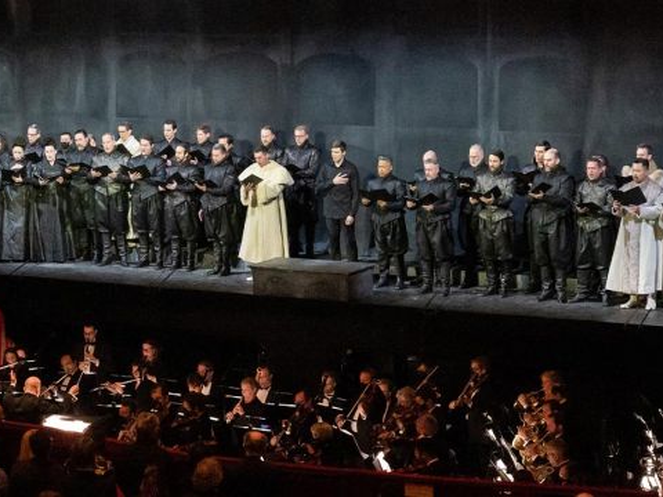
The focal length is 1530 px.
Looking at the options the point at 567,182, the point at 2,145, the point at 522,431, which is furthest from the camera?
the point at 2,145

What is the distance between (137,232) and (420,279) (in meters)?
3.32

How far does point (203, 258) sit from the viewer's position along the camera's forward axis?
1714 centimetres

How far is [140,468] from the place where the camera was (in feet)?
29.2

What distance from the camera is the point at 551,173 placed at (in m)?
14.5

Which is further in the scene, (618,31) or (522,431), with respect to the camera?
(618,31)

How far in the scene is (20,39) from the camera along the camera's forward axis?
1983 cm

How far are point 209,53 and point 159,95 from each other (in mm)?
904

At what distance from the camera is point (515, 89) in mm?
16640

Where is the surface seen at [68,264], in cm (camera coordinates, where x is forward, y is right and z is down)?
(1726, -295, 18)

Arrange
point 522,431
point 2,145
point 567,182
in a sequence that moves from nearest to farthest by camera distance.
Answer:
point 522,431, point 567,182, point 2,145

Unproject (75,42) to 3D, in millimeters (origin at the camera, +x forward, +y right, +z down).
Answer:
(19413, -3234, -2609)

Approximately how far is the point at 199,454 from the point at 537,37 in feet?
29.4

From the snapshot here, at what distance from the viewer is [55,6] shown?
768 inches

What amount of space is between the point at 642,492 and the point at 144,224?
9.44 m

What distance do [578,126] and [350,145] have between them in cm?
278

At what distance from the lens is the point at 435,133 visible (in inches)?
675

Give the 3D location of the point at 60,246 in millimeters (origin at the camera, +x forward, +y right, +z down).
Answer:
(17280, -3049, -23)

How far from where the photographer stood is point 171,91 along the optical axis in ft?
61.8

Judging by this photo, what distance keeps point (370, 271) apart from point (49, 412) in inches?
149

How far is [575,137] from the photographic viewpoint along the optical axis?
1632 centimetres

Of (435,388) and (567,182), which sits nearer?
(435,388)
